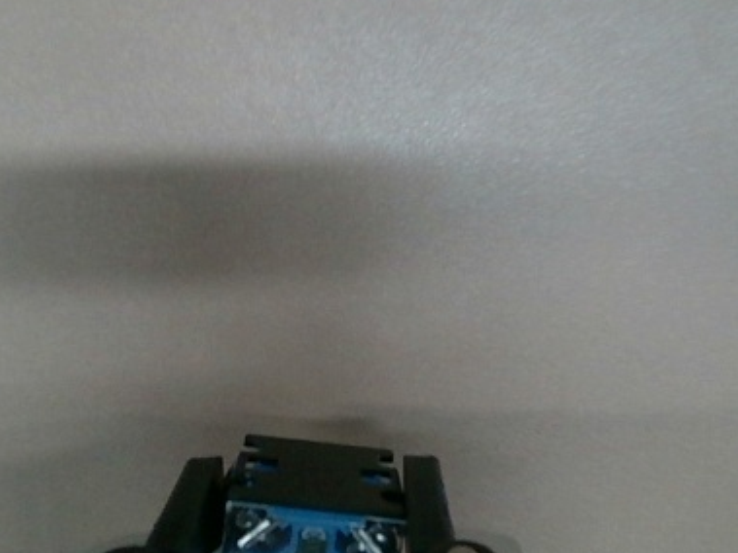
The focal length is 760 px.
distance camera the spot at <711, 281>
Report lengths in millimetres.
The scene depth at the spot at <711, 281> is 184 mm.
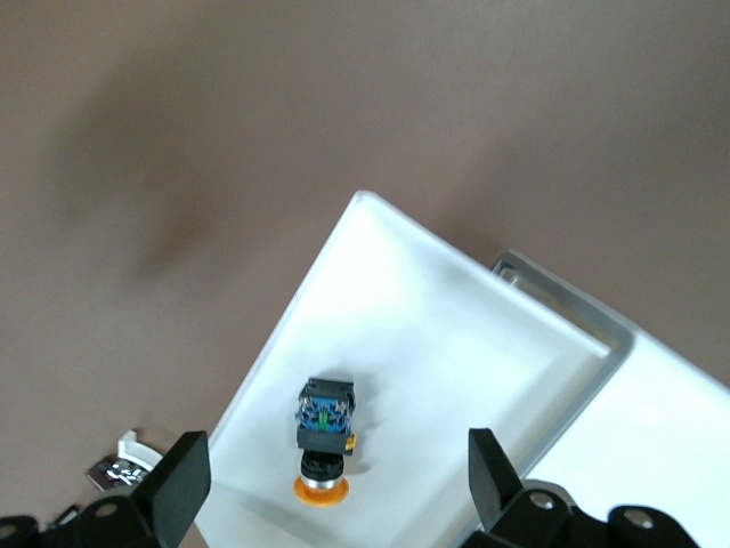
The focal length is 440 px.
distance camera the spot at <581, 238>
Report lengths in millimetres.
The scene depth at the spot at <581, 238> is 479 mm.
